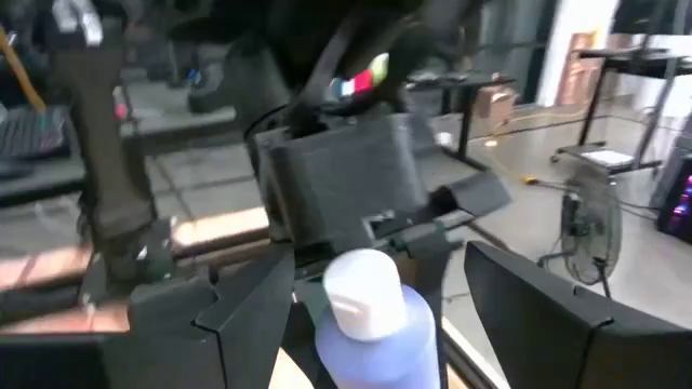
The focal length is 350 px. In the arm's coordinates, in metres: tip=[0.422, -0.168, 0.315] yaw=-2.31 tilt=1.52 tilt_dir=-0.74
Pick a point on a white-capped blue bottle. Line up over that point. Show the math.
White-capped blue bottle: at (354, 347)
Spot straight below the gripper: (384, 354)
Offset right in the picture ≈ -0.011 m
Offset up in the picture ≈ 0.005 m
Picture right, in the arm's axes = (cos(yaw), sin(yaw)) = (cos(-2.31), sin(-2.31)) = (-0.674, -0.739)
Picture up, in the arm's axes = (-sin(yaw), cos(yaw)) = (0.739, -0.674)
Move = offset right * picture right + offset up * picture up = -0.011 * (-0.674, -0.739) + 0.005 * (0.739, -0.674) = (0.011, 0.005) m
Goal = tip + move = (0.422, -0.168) + (0.011, 0.005) = (0.433, -0.163) m
Distance to move = sqrt(0.011^2 + 0.005^2) = 0.012 m
Already lined up (within 0.02 m)? 0.012 < 0.02, so yes
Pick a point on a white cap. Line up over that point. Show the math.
White cap: at (359, 306)
Spot straight below the gripper: (384, 354)
Offset right in the picture ≈ -0.009 m
Offset up in the picture ≈ 0.004 m
Picture right, in the arm's axes = (cos(yaw), sin(yaw)) = (cos(-2.31), sin(-2.31)) = (-0.674, -0.739)
Picture up, in the arm's axes = (-sin(yaw), cos(yaw)) = (0.739, -0.674)
Move = offset right * picture right + offset up * picture up = -0.009 * (-0.674, -0.739) + 0.004 * (0.739, -0.674) = (0.009, 0.004) m
Goal = tip + move = (0.422, -0.168) + (0.009, 0.004) = (0.431, -0.164) m
Distance to move = sqrt(0.009^2 + 0.004^2) = 0.010 m
Already lined up (within 0.02 m)? 0.010 < 0.02, so yes
